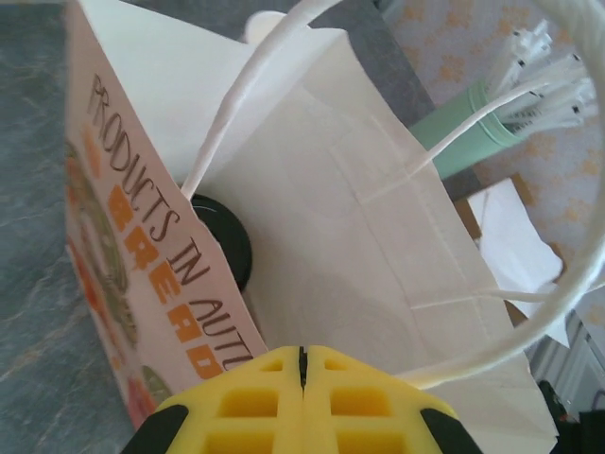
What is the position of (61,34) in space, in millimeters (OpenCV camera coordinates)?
(-241, -197, 376)

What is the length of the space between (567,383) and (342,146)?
2.347 ft

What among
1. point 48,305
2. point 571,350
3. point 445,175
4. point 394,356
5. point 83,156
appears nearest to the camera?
point 83,156

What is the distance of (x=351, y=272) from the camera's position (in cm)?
23.2

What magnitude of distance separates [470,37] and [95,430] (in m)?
0.80

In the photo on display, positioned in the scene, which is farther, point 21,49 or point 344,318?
point 21,49

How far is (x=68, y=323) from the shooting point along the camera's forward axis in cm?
30.4

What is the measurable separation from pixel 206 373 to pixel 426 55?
0.79m

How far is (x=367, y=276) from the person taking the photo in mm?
225

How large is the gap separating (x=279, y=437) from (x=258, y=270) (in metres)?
0.24

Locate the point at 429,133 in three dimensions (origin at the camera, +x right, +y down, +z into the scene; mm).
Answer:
(200, -142, 561)

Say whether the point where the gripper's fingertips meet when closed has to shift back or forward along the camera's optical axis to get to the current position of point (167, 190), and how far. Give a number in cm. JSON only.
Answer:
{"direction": "forward", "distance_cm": 2.2}

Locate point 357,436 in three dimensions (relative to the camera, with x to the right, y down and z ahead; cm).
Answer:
(1.0, 3.3, 5.9)

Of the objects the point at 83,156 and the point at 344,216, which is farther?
the point at 344,216

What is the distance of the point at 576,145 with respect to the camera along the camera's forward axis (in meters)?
0.64

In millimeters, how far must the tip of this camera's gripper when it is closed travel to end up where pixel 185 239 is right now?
54

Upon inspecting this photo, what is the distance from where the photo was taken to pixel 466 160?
55.2 cm

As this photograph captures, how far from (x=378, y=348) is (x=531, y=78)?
0.46m

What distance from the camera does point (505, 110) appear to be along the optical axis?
1.564 feet

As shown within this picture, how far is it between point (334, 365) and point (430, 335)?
140 mm

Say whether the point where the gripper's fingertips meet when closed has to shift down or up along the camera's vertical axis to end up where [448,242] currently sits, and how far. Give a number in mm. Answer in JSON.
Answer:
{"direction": "up", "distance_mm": 27}

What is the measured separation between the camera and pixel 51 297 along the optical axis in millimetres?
303

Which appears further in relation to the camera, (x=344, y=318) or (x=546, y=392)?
(x=546, y=392)

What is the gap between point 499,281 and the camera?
56.6 centimetres

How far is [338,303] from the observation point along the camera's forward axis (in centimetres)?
24.4

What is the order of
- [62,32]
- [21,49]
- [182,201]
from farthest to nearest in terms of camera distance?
[62,32], [21,49], [182,201]

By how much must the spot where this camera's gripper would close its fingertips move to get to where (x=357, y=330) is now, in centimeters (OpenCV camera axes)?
(3.7, 3.1, 14.3)
